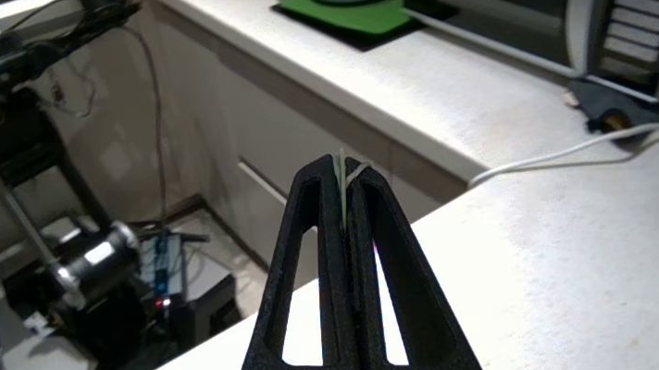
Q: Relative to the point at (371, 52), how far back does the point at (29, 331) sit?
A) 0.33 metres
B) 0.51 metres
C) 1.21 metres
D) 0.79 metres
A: A
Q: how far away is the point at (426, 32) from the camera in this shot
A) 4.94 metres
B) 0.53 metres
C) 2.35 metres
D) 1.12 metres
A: D
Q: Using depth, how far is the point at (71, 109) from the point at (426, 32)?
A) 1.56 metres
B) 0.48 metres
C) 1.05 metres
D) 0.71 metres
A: C
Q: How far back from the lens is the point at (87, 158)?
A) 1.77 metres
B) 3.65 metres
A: A
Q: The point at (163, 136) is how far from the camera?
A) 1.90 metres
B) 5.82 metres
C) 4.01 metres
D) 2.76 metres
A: A
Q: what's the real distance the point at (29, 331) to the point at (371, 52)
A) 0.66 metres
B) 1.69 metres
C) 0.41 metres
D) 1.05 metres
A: D
